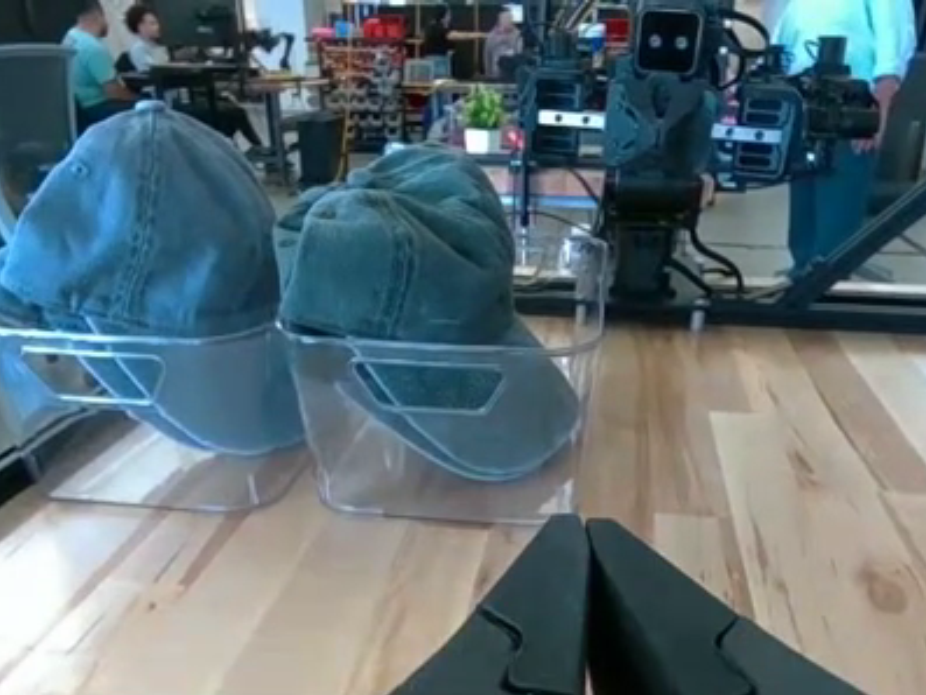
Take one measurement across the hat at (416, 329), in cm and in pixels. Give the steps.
Real span ≈ 18.5 cm
Endpoints: (354, 172), (475, 478)
Span in the image = √((475 - 354)² + (478 - 172)²) = 329 px
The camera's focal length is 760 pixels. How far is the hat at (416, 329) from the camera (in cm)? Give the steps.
Depth = focal length · real span / span in the image = 760 · 18.5 / 329 = 42.7 cm
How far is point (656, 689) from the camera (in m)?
0.068
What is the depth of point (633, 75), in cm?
51.6
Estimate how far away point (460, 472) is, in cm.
43.8
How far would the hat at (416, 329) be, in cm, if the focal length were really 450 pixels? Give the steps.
Depth = focal length · real span / span in the image = 450 · 18.5 / 329 = 25.3 cm
